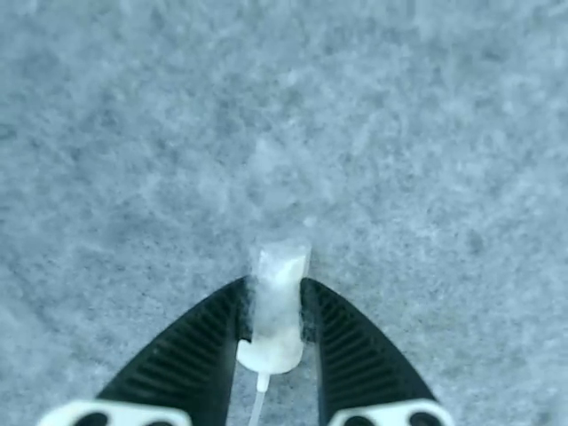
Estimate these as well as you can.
1. In terms of depth, which comes first from the camera: the spot at pixel <74, 217> or the spot at pixel <542, 13>?
The spot at pixel <542, 13>.
2. Depth of the spot at pixel <413, 196> from the viewer?
117 millimeters.
3. I'd like to know the distance between the spot at pixel <542, 13> and the spot at pixel <427, 221>.
60 millimeters.
4. Between the spot at pixel <260, 219> and the spot at pixel <56, 29>, which is further from where the shot was taken?
The spot at pixel <260, 219>.
5. Please report the distance between the lens and the spot at pixel <473, 119>.
108 millimeters.
6. Range to the spot at pixel <427, 221>?
121 millimeters.
7. Tell me how far it is between the spot at pixel <473, 119> and the spot at pixel <413, 196>.
26 millimeters.
8. Can you measure the spot at pixel <56, 29> to the spot at pixel <74, 217>?
51 millimeters.
